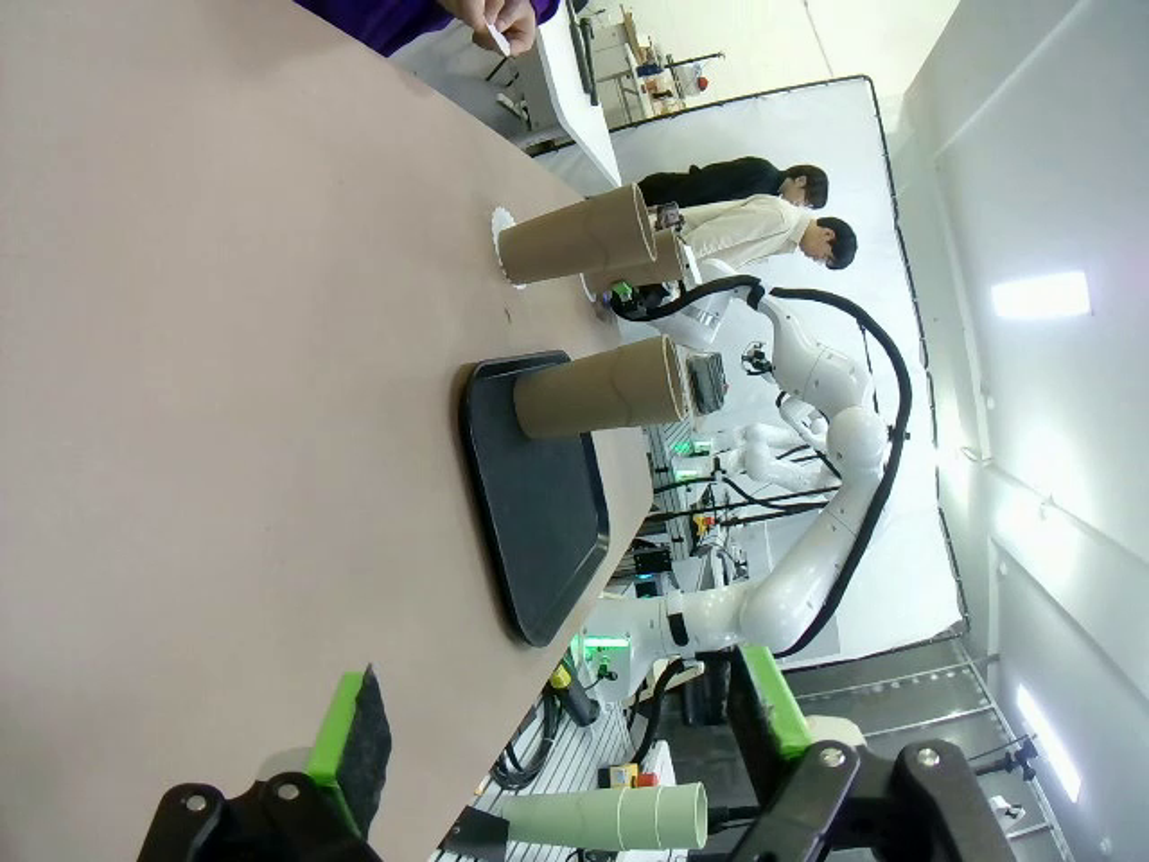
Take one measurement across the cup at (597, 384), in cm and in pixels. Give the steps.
Actual size ≈ 6.8 cm
Opposite edges: (592, 357), (606, 427)
Size in pixels = √((606 - 592)² + (427 - 357)²) = 71 px
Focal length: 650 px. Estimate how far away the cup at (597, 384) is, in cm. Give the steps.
Depth = focal length · actual size / size in pixels = 650 · 6.8 / 71 = 62.3 cm
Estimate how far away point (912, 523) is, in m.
3.257
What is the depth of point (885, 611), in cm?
301.3
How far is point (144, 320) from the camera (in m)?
0.240
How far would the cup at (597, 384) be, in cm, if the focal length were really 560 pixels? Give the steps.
Depth = focal length · actual size / size in pixels = 560 · 6.8 / 71 = 53.6 cm
